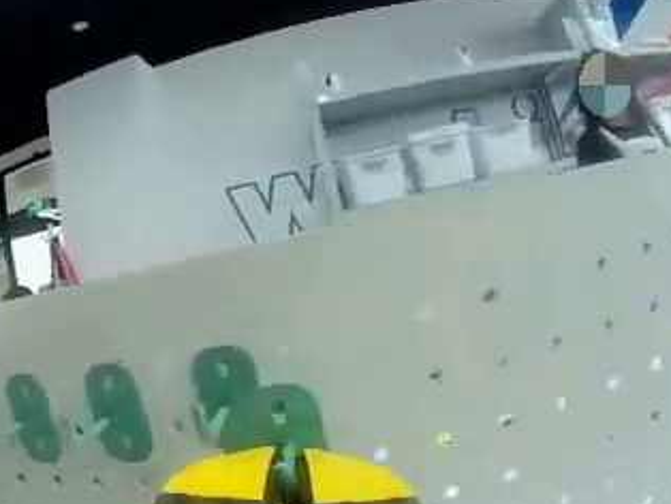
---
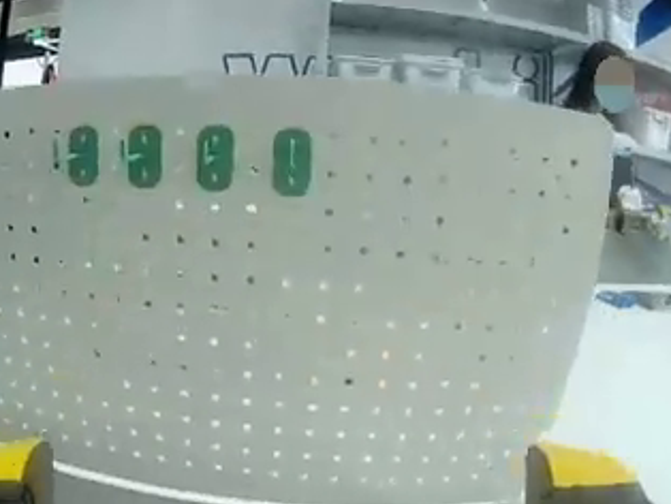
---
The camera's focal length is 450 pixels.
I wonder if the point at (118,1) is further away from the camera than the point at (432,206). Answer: yes
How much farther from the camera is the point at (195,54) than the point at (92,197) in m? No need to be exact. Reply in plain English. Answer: I'd say 2.2 metres.
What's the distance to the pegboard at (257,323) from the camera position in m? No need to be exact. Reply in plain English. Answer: Its depth is about 0.3 metres.
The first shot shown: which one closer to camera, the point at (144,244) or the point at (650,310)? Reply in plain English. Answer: The point at (650,310) is nearer.
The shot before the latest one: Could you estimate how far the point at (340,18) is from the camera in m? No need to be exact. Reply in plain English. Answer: 2.7 metres, roughly.
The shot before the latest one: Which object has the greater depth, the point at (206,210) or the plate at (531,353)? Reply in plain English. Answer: It's the point at (206,210).
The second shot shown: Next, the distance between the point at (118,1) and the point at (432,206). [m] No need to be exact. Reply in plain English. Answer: About 2.9 metres.
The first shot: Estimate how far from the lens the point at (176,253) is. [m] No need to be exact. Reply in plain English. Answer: Around 2.7 metres.
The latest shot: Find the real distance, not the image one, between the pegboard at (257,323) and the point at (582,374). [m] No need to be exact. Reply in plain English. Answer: Estimated: 0.6 metres.
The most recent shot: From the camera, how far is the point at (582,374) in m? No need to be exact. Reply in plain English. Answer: Around 0.7 metres.
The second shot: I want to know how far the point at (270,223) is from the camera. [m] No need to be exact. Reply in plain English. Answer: Its depth is about 0.3 metres.
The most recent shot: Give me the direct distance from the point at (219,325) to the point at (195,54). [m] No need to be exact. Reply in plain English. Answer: My estimate is 2.7 metres.
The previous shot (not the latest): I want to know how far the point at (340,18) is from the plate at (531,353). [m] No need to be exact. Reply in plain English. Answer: Best guess: 3.0 metres.
